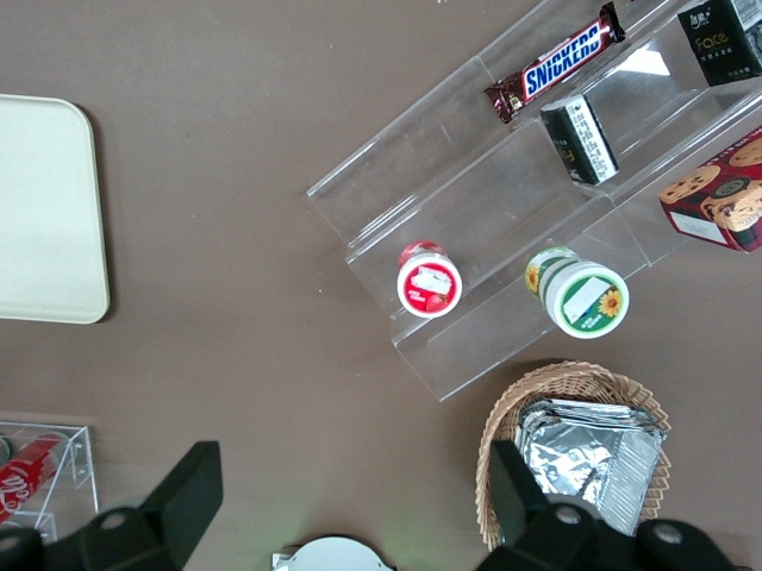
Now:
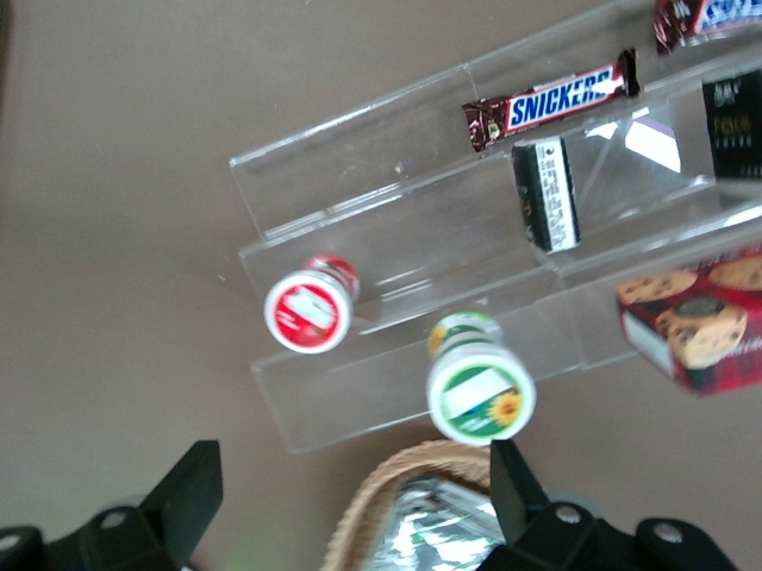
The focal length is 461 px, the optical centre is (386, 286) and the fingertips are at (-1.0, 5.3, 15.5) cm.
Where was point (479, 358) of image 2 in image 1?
[580, 273]
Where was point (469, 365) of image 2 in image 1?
[575, 280]
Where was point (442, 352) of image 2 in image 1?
[547, 280]
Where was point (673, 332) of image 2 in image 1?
[717, 210]
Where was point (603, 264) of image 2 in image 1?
[642, 181]
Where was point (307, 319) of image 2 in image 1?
[431, 290]
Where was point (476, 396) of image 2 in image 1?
[587, 300]
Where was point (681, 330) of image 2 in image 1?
[723, 206]
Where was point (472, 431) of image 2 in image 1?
[591, 327]
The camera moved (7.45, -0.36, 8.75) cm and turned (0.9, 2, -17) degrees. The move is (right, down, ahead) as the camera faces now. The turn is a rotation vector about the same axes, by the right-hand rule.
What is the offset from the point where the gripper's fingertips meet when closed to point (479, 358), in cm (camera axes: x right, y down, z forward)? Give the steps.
In image 1: (580, 273)
Lens distortion: small
With the camera's turn undone = (580, 273) rotated by (-0.9, -2, 17) degrees = (556, 334)
Disparity in x = 556 - 479 = 77 px
Pixels from centre = 556 - 386 = 170 px
Depth = (focal length * move right - pixels from centre * move ahead) / disparity = (461 * 7.45 - 170 * 8.75) / 77 = (3434.45 - 1487.5) / 77 = 1946.95 / 77 = 25.3 cm
Right of the camera = (x - centre x) * depth / focal length = (479 - 386) * 25.3 / 461 = 5.1 cm
Down from the camera = (y - centre y) * depth / focal length = (358 - 286) * 25.3 / 461 = 4.0 cm
From the fingertips = (right, down, depth) - fingertips = (5.1, 4.0, 25.3) - (-1.0, 5.3, 15.5) = (6.1, -1.3, 9.8) cm
Between the fingers? no
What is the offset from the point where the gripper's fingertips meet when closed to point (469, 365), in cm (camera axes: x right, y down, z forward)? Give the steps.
In image 1: (575, 280)
Lens distortion: small
With the camera's turn undone = (575, 280) rotated by (-0.9, -2, 17) degrees = (549, 340)
Disparity in x = 549 - 469 = 80 px
Pixels from centre = 549 - 386 = 163 px
Depth = (focal length * move right - pixels from centre * move ahead) / disparity = (461 * 7.45 - 163 * 8.75) / 80 = (3434.45 - 1426.25) / 80 = 2008.2 / 80 = 25.1 cm
Right of the camera = (x - centre x) * depth / focal length = (469 - 386) * 25.1 / 461 = 4.5 cm
Down from the camera = (y - centre y) * depth / focal length = (365 - 286) * 25.1 / 461 = 4.3 cm
From the fingertips = (right, down, depth) - fingertips = (4.5, 4.3, 25.1) - (-1.0, 5.3, 15.5) = (5.5, -1.0, 9.6) cm
Between the fingers? no
